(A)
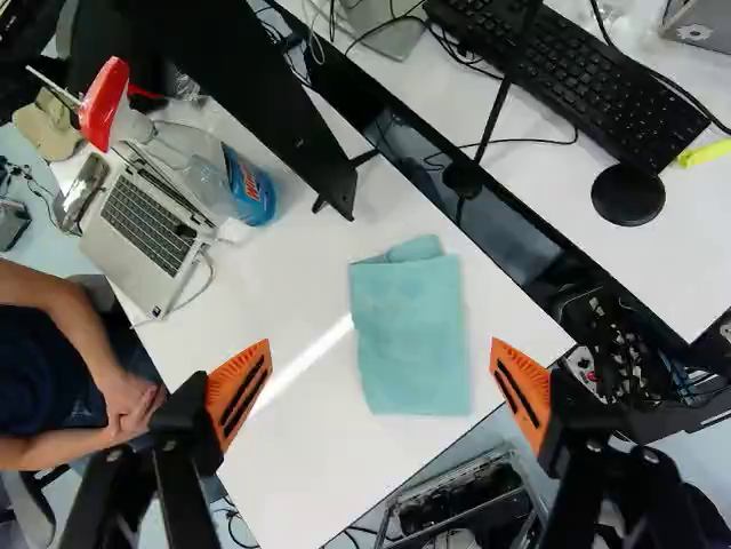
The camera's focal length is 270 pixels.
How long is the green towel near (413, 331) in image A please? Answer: 26.2 cm
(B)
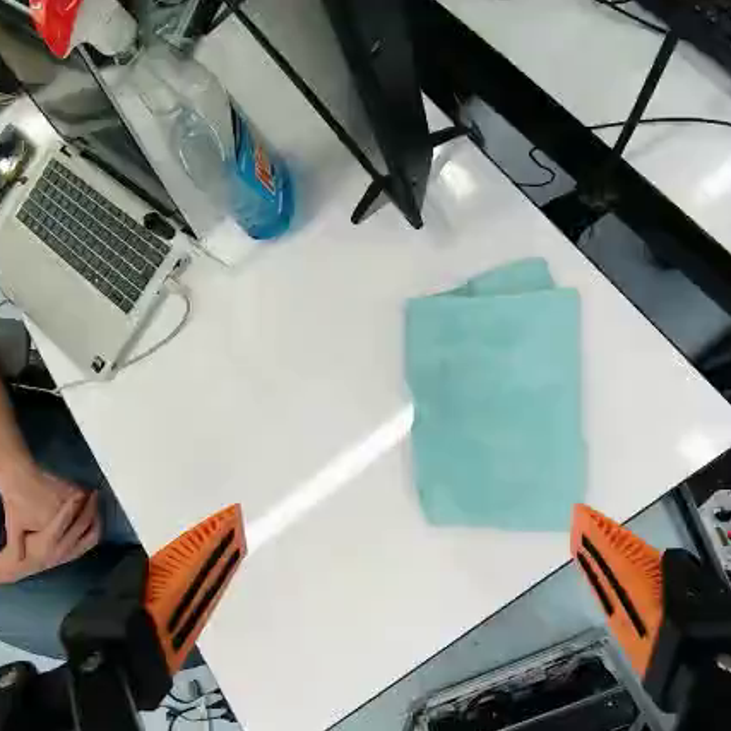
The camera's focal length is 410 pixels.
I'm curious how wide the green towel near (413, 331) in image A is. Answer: 16.4 cm
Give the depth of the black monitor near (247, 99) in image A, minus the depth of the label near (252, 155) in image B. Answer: -21.6 cm
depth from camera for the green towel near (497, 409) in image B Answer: 40.3 cm
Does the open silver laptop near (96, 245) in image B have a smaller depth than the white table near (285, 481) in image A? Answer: no
